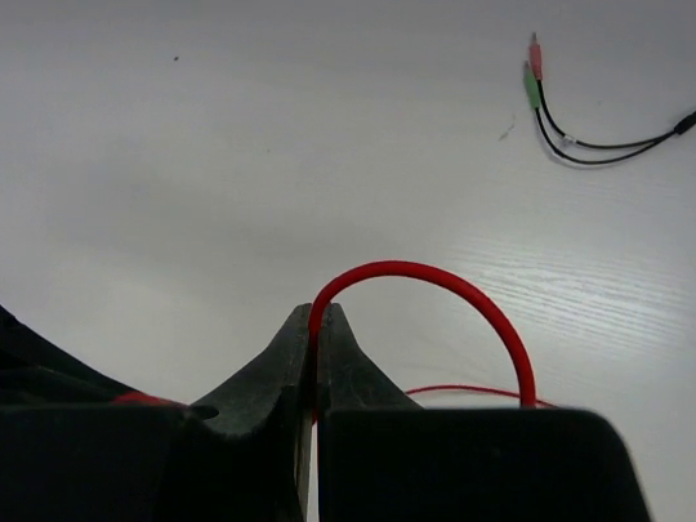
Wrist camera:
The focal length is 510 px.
What's the distance from my viewpoint to pixel (584, 308) in centimeters? Digits only.
Answer: 39.4
What's the distance from my viewpoint to pixel (245, 114) in centimeters? Digits only.
Answer: 48.8
What's the distance from my viewpoint to pixel (462, 316) in centimeters? Digits only.
Answer: 40.8
What's the distance from my viewpoint to pixel (392, 34) in centimeters? Digits only.
Answer: 48.1
What's the distance from my viewpoint to pixel (407, 333) in centimeters? Digits only.
Answer: 41.2
What's the distance from my viewpoint to pixel (369, 93) in centimeters? Digits only.
Answer: 47.0
Can you estimate how far pixel (462, 316) is from pixel (369, 93) in centimeters? Digits only.
Answer: 22.1
Please tell me the depth of pixel (66, 393) as seen from the camera. I need it in centimeters. Digits only.
Answer: 19.2
